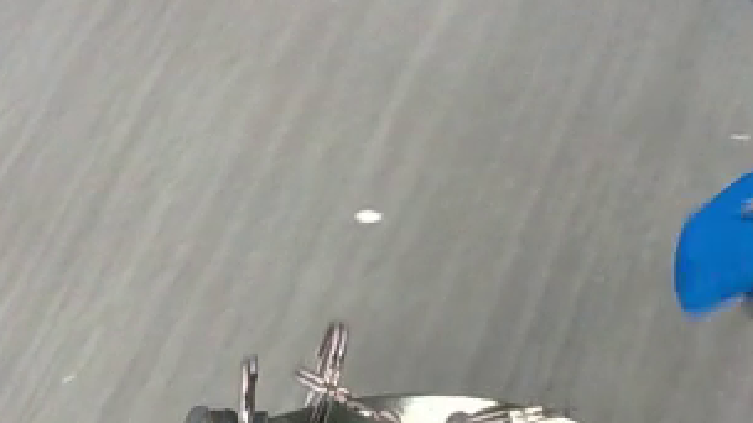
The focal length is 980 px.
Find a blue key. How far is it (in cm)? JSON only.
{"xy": [724, 263], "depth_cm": 18.2}
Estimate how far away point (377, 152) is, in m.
0.276
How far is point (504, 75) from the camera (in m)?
0.274
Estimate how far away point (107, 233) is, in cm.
29.4
